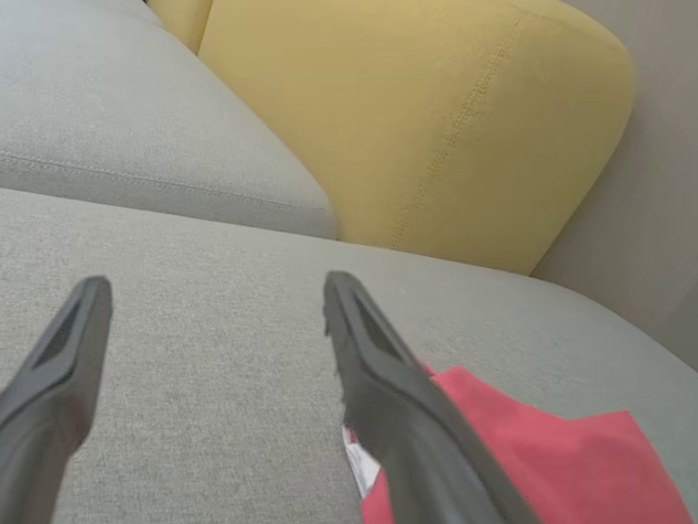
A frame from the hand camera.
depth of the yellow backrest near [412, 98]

It's 76.0 centimetres away.

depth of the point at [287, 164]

It's 81.5 centimetres away.

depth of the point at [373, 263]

It's 53.8 centimetres away.

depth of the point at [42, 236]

It's 33.4 centimetres away.

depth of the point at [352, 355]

It's 8.8 centimetres away.

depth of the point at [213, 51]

It's 142.2 centimetres away.

